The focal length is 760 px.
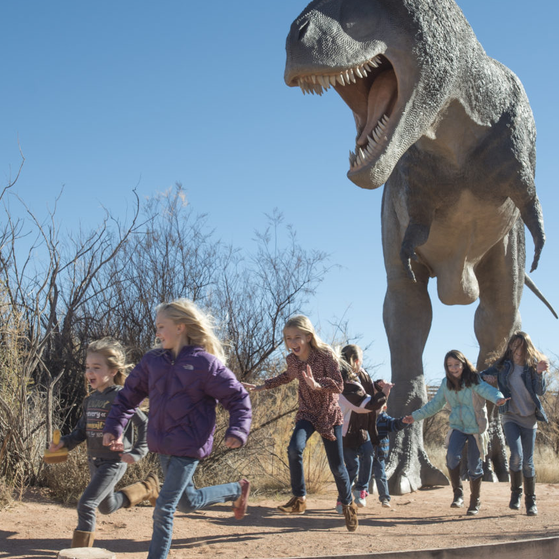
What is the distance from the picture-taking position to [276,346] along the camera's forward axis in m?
8.75

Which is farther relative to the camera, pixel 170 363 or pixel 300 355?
pixel 300 355

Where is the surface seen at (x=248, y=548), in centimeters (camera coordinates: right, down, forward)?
(-18, 159, 452)

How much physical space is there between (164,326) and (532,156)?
3.56 m

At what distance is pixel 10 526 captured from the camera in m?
5.04

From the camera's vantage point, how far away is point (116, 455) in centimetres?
399

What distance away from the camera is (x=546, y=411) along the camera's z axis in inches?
488

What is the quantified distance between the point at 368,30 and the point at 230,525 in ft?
11.4

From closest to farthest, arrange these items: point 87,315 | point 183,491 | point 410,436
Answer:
point 183,491
point 410,436
point 87,315

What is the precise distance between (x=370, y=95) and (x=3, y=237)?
3.45m

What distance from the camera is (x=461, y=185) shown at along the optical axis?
583cm

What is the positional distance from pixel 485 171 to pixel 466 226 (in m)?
0.62

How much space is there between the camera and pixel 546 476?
349 inches

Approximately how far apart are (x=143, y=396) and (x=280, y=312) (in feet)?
17.5

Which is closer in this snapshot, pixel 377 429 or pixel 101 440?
pixel 101 440

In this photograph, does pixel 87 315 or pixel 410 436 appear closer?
pixel 410 436

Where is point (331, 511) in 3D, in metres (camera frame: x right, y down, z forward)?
(0.42, 1.87, 6.14)

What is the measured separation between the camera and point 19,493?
19.4 feet

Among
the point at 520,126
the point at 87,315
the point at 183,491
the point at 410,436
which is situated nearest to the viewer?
the point at 183,491

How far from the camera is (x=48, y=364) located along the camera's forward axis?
316 inches

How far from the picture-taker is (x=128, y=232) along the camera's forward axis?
7142mm

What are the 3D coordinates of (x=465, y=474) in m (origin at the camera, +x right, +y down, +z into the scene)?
(1.77, 1.86, 7.23)

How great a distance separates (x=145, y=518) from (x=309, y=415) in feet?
4.83
